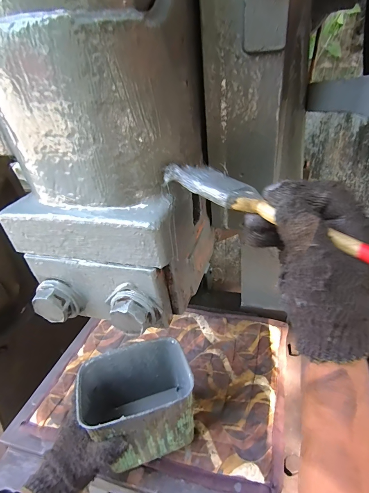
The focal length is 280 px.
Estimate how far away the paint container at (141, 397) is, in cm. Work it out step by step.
Endpoints: (133, 343), (132, 469)
True size ≈ 20.3 cm
Apparent size = √((133 − 132)² + (469 − 343)²) = 126 px
Distance from the camera = focal length × true size ÷ apparent size = 280 × 20.3 ÷ 126 = 45.1 cm
